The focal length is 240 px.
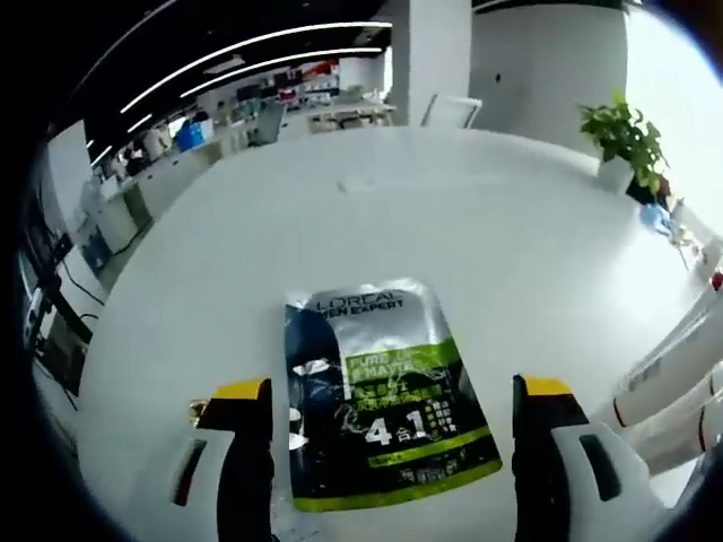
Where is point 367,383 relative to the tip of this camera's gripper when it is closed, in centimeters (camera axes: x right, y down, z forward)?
(-0.8, 1.5, 1.3)

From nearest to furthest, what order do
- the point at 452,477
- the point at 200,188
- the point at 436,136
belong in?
the point at 452,477
the point at 200,188
the point at 436,136

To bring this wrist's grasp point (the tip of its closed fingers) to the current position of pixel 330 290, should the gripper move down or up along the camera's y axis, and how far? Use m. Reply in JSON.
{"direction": "up", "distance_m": 0.039}

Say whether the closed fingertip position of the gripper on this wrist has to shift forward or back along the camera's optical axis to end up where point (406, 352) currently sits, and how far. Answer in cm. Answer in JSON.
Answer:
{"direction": "forward", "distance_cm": 2.9}

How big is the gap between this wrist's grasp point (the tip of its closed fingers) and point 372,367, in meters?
0.022

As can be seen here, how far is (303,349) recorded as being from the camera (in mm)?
153

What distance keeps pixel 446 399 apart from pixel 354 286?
116mm

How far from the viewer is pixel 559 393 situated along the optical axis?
7.1cm

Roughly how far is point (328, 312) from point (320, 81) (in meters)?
4.934

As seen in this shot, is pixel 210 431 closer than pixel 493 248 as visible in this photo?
Yes

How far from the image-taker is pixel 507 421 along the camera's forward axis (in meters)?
0.114

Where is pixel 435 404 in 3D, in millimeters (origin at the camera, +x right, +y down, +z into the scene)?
(30, 76, 126)

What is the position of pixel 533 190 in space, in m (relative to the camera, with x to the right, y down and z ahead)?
(0.282, -0.165, 0.367)

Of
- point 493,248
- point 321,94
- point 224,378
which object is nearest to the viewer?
point 224,378

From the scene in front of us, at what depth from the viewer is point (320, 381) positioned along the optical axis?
13.7cm

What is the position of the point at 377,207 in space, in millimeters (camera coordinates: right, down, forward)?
(-9, -90, 299)

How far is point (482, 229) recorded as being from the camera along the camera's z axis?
0.261 meters

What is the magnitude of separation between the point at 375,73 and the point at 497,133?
4171 mm

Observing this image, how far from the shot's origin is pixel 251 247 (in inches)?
9.64

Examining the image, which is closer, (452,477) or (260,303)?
(452,477)

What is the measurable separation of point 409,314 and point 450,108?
3.519 feet

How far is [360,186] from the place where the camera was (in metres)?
0.347

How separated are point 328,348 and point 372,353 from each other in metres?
0.030

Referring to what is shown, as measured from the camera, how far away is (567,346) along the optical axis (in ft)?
0.482

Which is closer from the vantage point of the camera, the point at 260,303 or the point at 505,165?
the point at 260,303

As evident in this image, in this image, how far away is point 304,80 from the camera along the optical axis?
3.113 metres

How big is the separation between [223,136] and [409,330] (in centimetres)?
257.2
